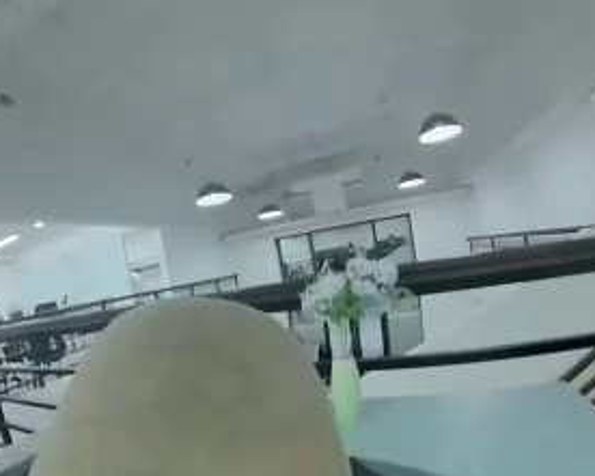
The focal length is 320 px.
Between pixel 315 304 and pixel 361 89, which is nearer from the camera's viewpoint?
pixel 315 304

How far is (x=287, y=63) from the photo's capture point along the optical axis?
362.4 centimetres

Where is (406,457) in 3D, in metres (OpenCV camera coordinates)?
(0.183, 0.316, 0.433)

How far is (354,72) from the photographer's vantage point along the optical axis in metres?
3.958

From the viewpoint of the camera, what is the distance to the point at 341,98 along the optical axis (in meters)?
4.434

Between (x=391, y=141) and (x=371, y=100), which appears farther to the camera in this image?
(x=391, y=141)

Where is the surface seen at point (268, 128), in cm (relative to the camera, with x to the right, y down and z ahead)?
(-37.5, -160.2, 479.8)

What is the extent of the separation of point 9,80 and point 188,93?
1.973 meters

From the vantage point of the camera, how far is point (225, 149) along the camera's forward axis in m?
5.107

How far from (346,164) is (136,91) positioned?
12.857 ft

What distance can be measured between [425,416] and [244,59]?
3706mm

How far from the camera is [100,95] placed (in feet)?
10.433

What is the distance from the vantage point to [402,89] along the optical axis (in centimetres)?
442.8

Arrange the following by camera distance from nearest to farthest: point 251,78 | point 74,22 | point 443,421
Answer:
point 443,421
point 74,22
point 251,78

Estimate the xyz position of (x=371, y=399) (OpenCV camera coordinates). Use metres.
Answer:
(0.174, 0.336, 0.663)

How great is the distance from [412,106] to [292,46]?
223.8cm

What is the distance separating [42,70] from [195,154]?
2621mm

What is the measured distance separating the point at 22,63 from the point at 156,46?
4.304 feet

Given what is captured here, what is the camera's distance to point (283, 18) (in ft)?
9.839

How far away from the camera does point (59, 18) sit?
211.3cm

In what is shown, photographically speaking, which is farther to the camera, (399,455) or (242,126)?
(242,126)

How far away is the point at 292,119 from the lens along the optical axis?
473.1 centimetres

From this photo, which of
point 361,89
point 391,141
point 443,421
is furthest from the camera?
point 391,141
